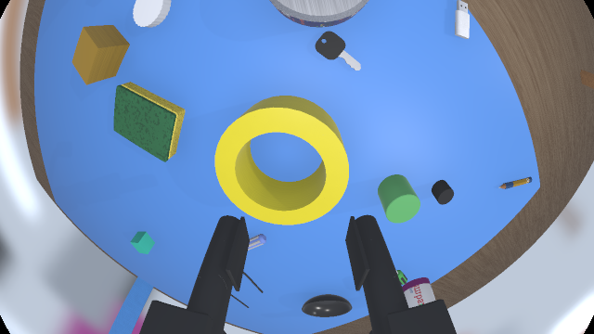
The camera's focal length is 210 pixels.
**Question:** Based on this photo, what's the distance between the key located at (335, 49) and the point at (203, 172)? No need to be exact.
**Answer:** approx. 20 centimeters

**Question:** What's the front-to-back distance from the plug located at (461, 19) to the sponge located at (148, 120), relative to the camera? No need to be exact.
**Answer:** approx. 6 centimeters

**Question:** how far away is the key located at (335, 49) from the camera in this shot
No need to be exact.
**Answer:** approx. 15 centimeters

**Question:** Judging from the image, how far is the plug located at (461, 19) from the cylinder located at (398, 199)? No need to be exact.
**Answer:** approx. 19 centimeters

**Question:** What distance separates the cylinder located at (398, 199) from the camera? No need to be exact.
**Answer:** approx. 18 centimeters

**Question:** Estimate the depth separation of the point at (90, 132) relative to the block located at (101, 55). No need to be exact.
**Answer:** approx. 9 centimeters

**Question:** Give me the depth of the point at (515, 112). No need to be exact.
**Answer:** approx. 15 centimeters

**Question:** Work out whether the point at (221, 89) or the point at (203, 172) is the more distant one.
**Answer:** the point at (203, 172)

